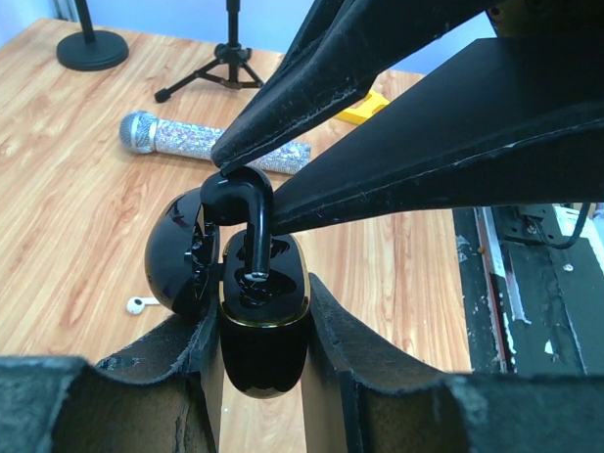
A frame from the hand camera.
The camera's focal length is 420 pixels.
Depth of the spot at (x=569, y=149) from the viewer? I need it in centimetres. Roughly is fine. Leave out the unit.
7

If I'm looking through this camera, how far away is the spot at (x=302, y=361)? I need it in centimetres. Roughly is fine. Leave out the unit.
11

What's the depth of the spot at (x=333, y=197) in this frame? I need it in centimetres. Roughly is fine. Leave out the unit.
9

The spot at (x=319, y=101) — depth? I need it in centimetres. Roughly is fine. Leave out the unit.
8

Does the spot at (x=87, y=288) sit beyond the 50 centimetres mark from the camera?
No.

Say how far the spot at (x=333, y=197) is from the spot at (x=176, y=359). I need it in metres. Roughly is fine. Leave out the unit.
0.05

